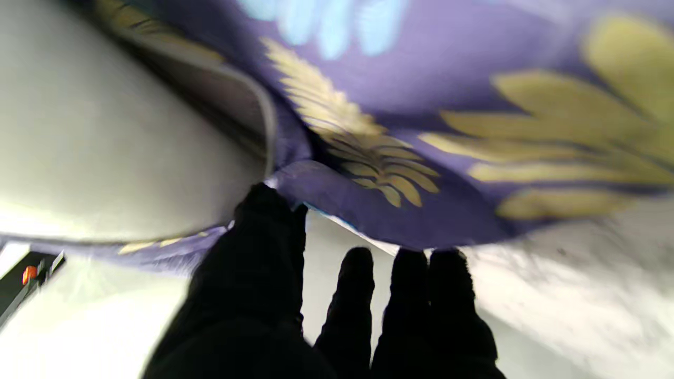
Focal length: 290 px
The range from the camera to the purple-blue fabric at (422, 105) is 83 mm.
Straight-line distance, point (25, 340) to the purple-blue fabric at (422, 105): 1026 mm.
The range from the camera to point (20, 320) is 712 mm.
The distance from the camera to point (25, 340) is 671 mm.
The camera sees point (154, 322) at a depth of 621 mm.
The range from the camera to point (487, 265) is 193 mm.
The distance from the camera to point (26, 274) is 801 mm.
